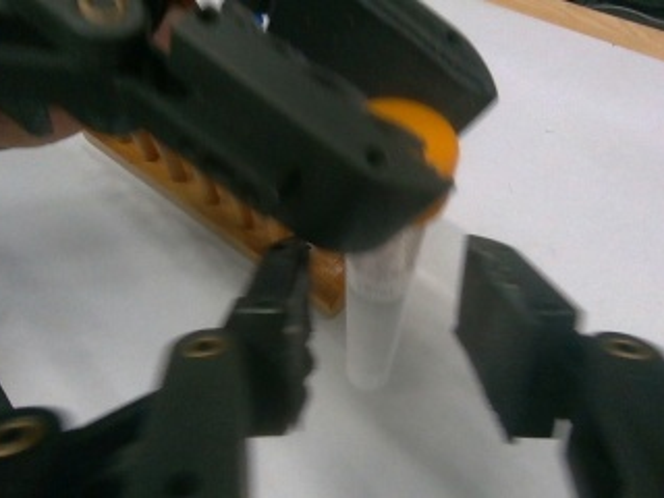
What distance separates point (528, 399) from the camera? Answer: Around 7.5 centimetres.
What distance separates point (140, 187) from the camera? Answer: Around 30.4 centimetres.
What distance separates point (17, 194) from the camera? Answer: Around 30.5 centimetres.
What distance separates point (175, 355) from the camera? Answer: Around 6.8 centimetres.
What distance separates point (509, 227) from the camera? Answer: Around 26.8 centimetres.
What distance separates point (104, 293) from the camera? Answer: Around 25.3 centimetres.
